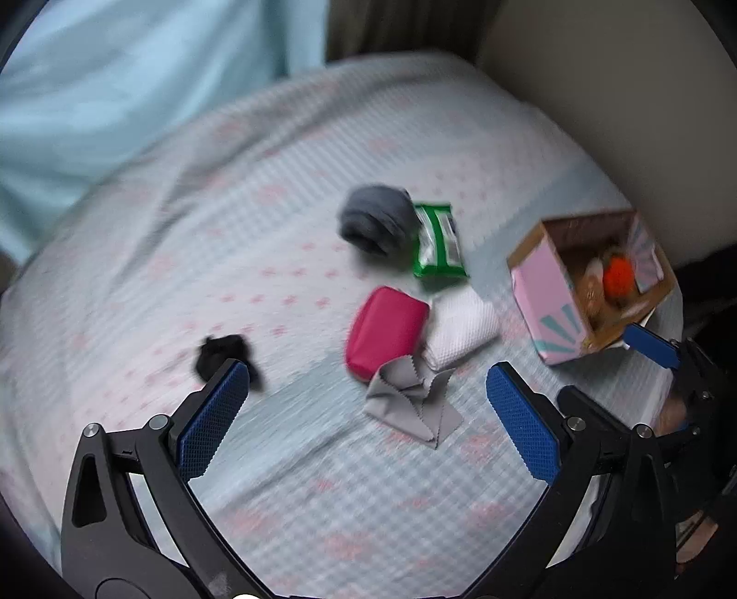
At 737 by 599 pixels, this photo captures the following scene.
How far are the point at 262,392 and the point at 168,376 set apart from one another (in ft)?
0.42

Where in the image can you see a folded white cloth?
(463,327)

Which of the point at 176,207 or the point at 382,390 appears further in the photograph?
the point at 176,207

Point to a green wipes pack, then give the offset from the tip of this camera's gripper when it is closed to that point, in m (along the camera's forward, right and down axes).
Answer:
[437,242], offset (0.209, 0.084, -0.088)

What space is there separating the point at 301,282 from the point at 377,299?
0.322 feet

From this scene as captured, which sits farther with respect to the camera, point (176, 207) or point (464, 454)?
point (176, 207)

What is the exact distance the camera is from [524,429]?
0.08m

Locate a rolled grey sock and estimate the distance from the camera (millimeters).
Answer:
[375, 223], 308 millimeters

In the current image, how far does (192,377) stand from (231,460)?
107 millimetres

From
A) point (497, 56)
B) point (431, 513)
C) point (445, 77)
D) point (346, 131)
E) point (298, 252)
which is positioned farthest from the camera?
point (497, 56)

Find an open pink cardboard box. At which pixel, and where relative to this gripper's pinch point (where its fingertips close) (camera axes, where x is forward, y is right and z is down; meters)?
(548, 295), offset (0.170, 0.220, -0.023)

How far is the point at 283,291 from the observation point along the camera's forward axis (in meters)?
0.33

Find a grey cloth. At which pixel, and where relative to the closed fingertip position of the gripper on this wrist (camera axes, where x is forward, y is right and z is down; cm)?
(412, 401), offset (15.8, 4.7, 9.1)

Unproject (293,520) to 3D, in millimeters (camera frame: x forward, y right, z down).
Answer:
(223, -83, 258)

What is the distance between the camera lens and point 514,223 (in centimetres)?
41.0

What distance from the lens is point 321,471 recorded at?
0.831 ft

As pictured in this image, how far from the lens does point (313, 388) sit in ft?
0.95

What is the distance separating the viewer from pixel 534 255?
31.5cm

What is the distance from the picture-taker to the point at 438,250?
0.34 meters

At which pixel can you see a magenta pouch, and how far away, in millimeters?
(384, 329), 288 millimeters

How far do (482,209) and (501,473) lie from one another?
1.249 ft

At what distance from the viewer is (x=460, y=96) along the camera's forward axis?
1.803 feet

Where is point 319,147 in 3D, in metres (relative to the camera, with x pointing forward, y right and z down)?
(0.431, -0.084, -0.231)
